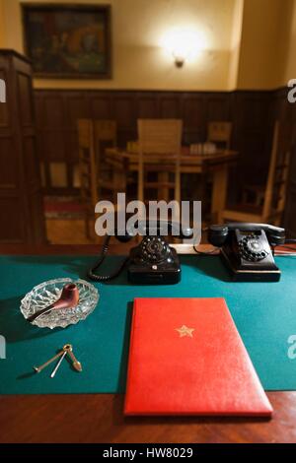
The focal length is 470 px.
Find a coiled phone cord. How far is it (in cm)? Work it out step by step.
Pixel: (100, 263)
Endpoints: (100, 282), (111, 236)
Apparent size = √((111 − 100)² + (282 − 236)²) = 47 px
True size ≈ 11.9 cm
Depth = focal length × true size / apparent size = 470 × 11.9 / 47 = 119.0 cm
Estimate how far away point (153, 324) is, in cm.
99.9
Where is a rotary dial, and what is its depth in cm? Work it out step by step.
Pixel: (253, 248)
Endpoints: (241, 239), (264, 258)
Apparent size = √((264 − 241)² + (258 − 239)²) = 30 px
True size ≈ 7.9 cm
Depth = focal length × true size / apparent size = 470 × 7.9 / 30 = 123.8 cm
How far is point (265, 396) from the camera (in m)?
0.833
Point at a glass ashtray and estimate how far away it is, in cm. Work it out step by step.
Pixel: (52, 296)
Endpoints: (21, 308), (99, 297)
Apparent size = √((99 − 21)² + (308 − 297)²) = 79 px
True size ≈ 17.9 cm
Depth = focal length × true size / apparent size = 470 × 17.9 / 79 = 106.5 cm
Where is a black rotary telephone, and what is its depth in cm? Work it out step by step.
Pixel: (147, 255)
Endpoints: (90, 278), (192, 233)
Apparent size = √((192 − 90)² + (278 − 233)²) = 111 px
True size ≈ 29.0 cm
Depth = focal length × true size / apparent size = 470 × 29.0 / 111 = 122.8 cm
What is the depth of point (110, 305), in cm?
108.7
